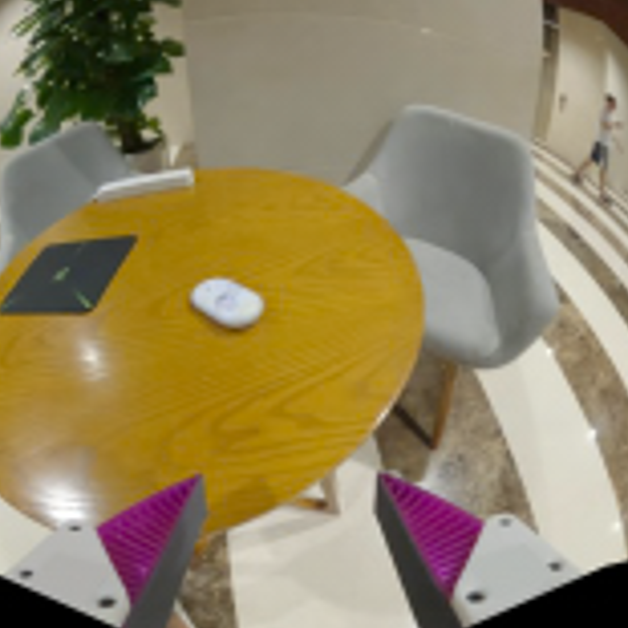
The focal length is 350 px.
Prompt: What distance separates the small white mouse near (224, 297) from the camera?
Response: 435mm

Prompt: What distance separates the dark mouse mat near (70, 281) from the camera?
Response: 497mm

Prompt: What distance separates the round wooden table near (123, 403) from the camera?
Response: 347mm

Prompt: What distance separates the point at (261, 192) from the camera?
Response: 700mm

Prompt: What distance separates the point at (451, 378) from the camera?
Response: 1013mm

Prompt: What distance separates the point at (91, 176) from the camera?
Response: 1121mm

